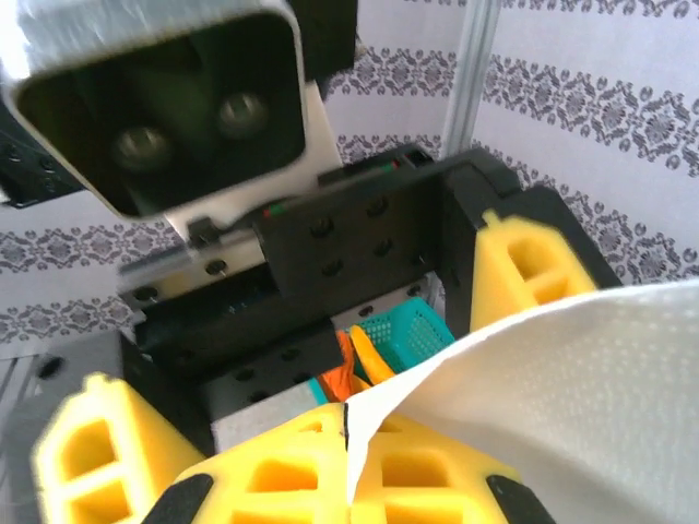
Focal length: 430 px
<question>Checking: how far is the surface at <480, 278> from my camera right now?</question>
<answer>113 millimeters.</answer>
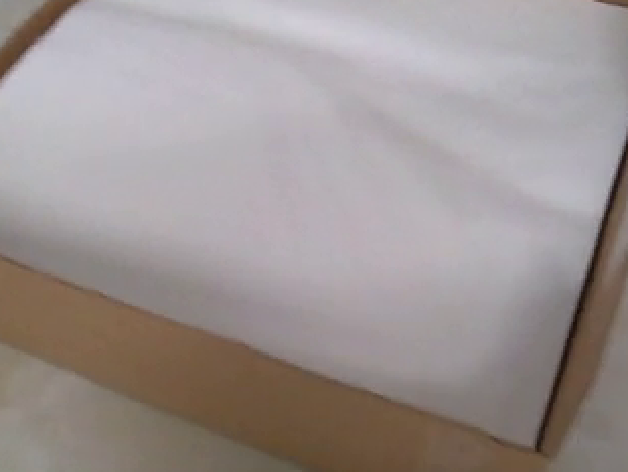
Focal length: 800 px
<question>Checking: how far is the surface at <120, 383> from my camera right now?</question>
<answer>214 millimeters.</answer>
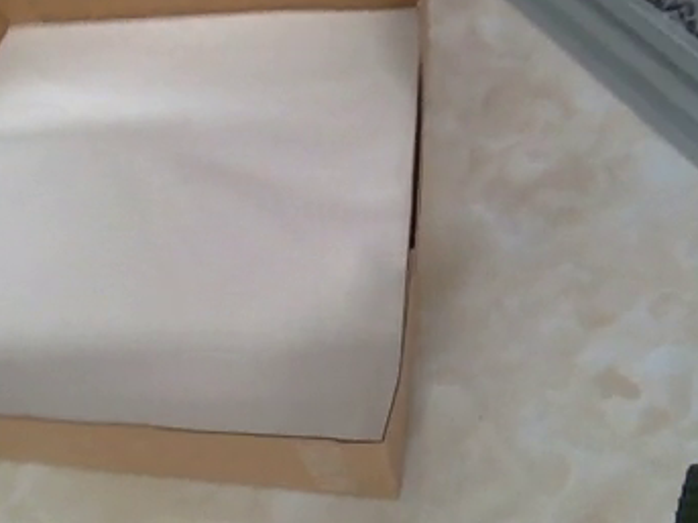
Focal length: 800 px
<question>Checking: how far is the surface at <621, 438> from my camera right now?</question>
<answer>259 millimeters.</answer>
